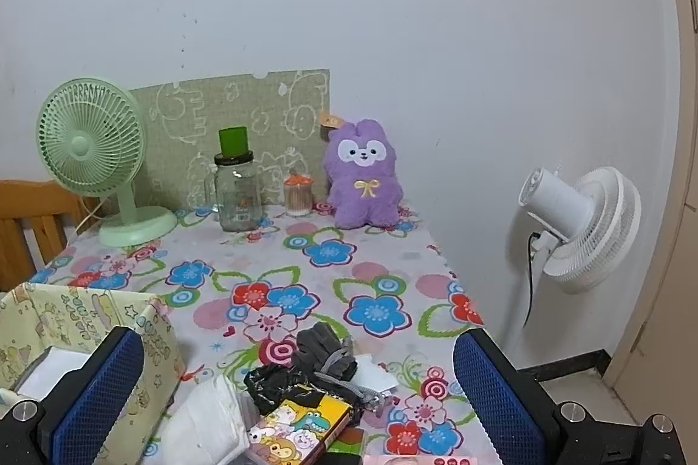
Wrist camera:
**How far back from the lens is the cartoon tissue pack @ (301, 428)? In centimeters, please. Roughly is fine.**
24cm

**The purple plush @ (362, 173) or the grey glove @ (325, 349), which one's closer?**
The grey glove

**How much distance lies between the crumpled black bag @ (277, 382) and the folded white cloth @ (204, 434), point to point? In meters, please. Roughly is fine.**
0.09m

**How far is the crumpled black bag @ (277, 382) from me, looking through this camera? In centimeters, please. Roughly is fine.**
30cm

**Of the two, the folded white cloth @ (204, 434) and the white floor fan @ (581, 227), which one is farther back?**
The white floor fan

